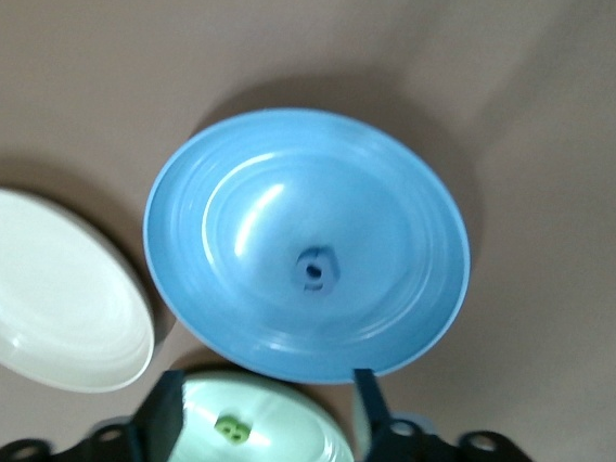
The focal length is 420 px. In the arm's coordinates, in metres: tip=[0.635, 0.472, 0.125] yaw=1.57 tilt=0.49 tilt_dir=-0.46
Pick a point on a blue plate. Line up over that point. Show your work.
Blue plate: at (307, 246)
Going straight down, the gripper lands at: (320, 228)
Gap right in the image ≈ -0.008 m
Gap up in the image ≈ -0.015 m
Image right, in the arm's axes = (cos(yaw), sin(yaw)) = (cos(1.57), sin(1.57)) = (0.001, 1.000)
Image up, in the arm's axes = (-sin(yaw), cos(yaw)) = (-1.000, 0.001)
Move = gap right × image right + gap up × image up = -0.008 × (0.001, 1.000) + (-0.015) × (-1.000, 0.001) = (0.015, -0.008) m
Target = tip + move = (0.635, 0.472) + (0.015, -0.008) = (0.650, 0.464) m
Distance to move = √(0.015² + (-0.008)²) = 0.017 m
Lined up to begin with (within 0.02 m)? 0.017 < 0.02, so yes
